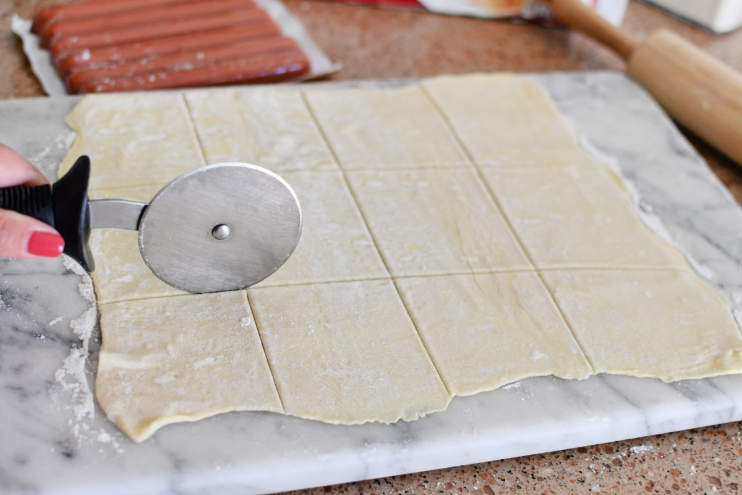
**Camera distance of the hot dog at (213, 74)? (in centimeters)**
The depth is 68.6 cm.

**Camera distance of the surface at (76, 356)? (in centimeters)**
The depth is 47.7 cm.

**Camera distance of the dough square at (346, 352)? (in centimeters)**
The depth is 49.4 cm.

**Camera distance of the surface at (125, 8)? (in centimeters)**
The depth is 72.6 cm.

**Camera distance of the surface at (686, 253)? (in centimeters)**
The depth is 58.8 cm.

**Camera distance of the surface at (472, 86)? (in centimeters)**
The depth is 69.1 cm.

